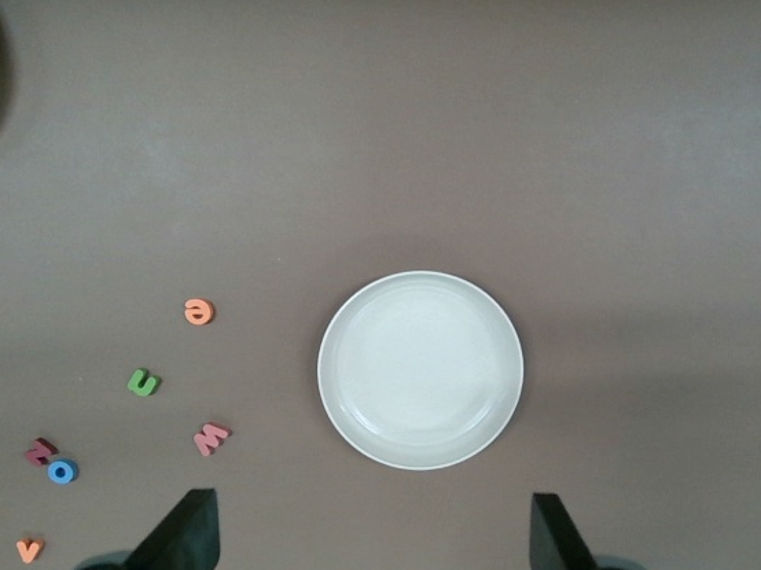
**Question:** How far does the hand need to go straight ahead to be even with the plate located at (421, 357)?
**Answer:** About 36.4 cm

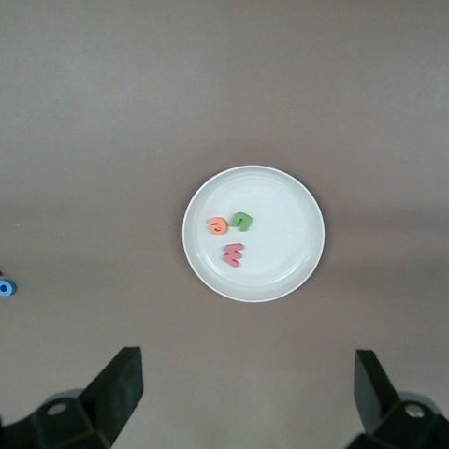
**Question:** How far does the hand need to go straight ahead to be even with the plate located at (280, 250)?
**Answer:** About 36.8 cm

